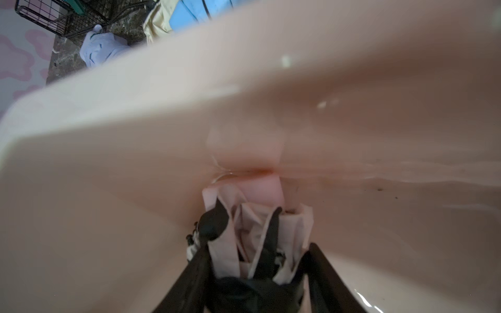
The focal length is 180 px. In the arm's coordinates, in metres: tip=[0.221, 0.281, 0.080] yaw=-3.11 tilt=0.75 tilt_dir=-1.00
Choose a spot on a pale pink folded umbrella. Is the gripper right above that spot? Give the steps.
Pale pink folded umbrella: pixel (257, 216)
Going straight down, the gripper lands at: (257, 258)
Offset right in the picture ~ 0.004 m
Offset up in the picture ~ 0.022 m
Picture right, in the arm's axes = (cos(yaw), sin(yaw)) = (cos(-3.11), sin(-3.11)) = (-1.000, -0.032)
Picture up, in the arm's axes = (-sin(yaw), cos(yaw)) = (0.032, -1.000)
Move = offset right * picture right + offset up * picture up = 0.004 * (-1.000, -0.032) + 0.022 * (0.032, -1.000) = (-0.003, -0.022) m
Goal = tip + move = (0.221, 0.281) + (-0.003, -0.022) = (0.218, 0.259) m
Length of the move = sqrt((-0.003)**2 + (-0.022)**2) = 0.022 m
Lined up (within 0.02 m)? 0.022 >= 0.02, so no
